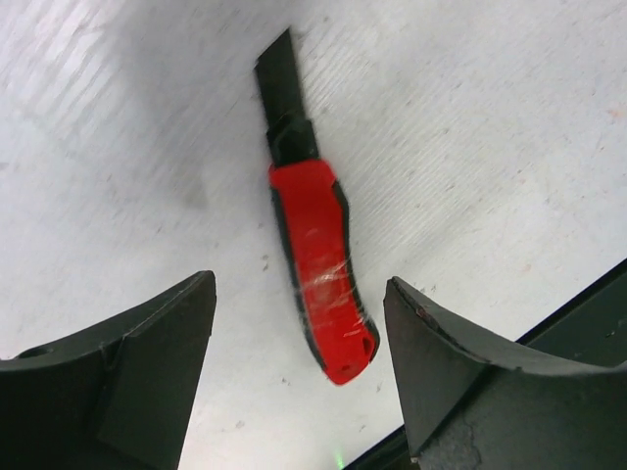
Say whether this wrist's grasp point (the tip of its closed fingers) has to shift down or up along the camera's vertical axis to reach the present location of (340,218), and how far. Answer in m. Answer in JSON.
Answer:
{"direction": "up", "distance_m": 0.027}

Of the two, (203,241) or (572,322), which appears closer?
(203,241)

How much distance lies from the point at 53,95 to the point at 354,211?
0.430 feet

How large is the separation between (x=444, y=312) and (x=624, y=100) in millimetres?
174

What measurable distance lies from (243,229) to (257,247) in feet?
0.041

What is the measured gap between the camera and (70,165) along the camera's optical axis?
0.148 meters

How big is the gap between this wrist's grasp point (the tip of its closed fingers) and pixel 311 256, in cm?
3.6

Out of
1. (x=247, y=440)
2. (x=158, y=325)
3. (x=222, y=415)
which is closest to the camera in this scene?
(x=158, y=325)

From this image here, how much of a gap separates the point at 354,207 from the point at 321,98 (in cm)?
5.6

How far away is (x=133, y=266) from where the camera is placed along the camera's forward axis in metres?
0.180

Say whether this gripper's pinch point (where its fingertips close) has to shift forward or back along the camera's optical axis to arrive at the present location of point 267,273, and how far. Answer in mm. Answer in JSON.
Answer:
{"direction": "forward", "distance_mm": 52}

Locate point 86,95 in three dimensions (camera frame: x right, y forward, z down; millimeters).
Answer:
(-80, 136, -51)

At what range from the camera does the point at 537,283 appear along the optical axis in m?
0.262

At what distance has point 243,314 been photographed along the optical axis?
214mm

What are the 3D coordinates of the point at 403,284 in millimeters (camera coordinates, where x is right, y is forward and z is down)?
(32, 134, 16)

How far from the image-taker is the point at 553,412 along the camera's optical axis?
0.161ft

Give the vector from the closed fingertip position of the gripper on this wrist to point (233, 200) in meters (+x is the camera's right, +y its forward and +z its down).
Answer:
(-0.030, 0.024, -0.035)

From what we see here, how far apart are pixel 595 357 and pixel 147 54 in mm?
414

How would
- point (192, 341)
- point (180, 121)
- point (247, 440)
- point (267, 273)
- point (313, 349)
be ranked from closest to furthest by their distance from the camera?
point (192, 341), point (180, 121), point (267, 273), point (313, 349), point (247, 440)

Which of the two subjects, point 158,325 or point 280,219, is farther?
point 280,219

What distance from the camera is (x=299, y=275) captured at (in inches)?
7.52

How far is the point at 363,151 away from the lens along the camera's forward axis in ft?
0.571

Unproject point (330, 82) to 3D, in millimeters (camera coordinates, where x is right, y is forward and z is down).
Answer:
(8, 154, -63)

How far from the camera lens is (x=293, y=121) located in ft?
0.515

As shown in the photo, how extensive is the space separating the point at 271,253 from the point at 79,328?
0.343 feet

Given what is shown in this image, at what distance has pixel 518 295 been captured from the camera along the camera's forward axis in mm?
264

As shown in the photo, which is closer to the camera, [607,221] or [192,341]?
[192,341]
